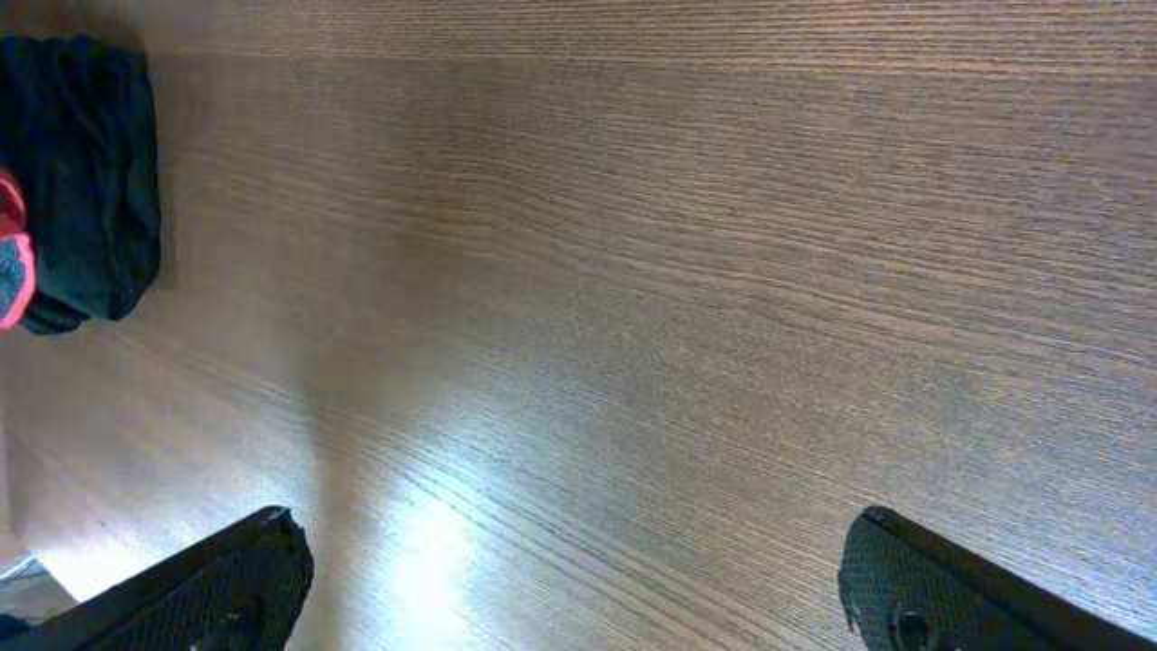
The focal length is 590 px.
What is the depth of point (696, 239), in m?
0.272
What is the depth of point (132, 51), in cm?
51.5
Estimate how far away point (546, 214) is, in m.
0.312
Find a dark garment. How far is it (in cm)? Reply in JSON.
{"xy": [78, 123], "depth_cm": 48.4}
